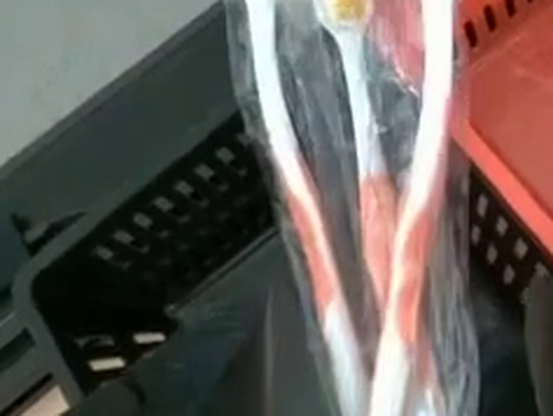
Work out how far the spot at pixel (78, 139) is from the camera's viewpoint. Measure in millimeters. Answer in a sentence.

The camera sees the spot at pixel (78, 139) at a depth of 659 mm.

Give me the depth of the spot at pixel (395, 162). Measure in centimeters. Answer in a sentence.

From where the picture was taken, the spot at pixel (395, 162) is about 15.6 cm away.

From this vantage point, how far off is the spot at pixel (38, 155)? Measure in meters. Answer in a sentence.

Relative to the camera, the spot at pixel (38, 155) sits at a depth of 0.671 m.

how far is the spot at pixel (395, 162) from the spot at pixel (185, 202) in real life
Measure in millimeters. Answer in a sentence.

Going straight from the spot at pixel (185, 202) to the spot at pixel (395, 162) covers 63 mm.

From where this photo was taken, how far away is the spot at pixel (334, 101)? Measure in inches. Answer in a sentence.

From where the picture was taken, the spot at pixel (334, 101) is about 6.2 in away.

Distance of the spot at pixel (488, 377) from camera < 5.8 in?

Nope.

